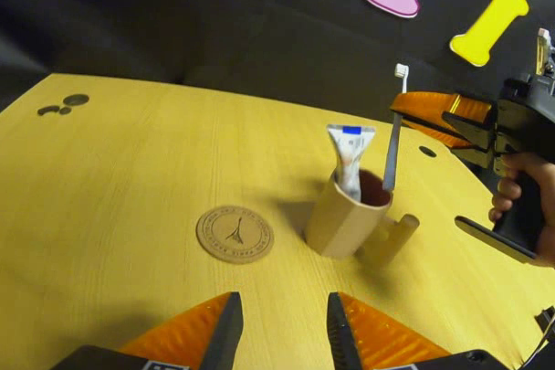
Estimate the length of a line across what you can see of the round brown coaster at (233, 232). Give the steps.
Physical span: about 8.8 cm
Opposite edges: (198, 222), (270, 246)
Apparent span = sqrt((270 - 198)^2 + (246 - 222)^2) = 76 px
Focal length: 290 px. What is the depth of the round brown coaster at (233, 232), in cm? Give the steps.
Depth = focal length * physical span / apparent span = 290 * 8.8 / 76 = 33.6 cm
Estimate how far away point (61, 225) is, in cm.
24.4
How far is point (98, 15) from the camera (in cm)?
39.6
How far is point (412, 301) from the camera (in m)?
0.303
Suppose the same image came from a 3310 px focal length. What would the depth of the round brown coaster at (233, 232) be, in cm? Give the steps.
Depth = focal length * physical span / apparent span = 3310 * 8.8 / 76 = 383.3 cm
